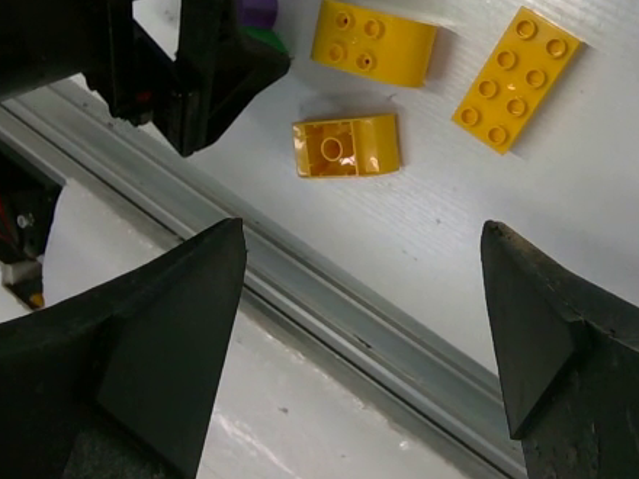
Would the yellow lego located at 536,50 mostly fit inside a crop of the image's left half?
no
Which would a vertical shutter slit moving right-to-left across the frame expose last, the yellow lego located at 536,50 or the yellow brick located at 359,147?
the yellow brick
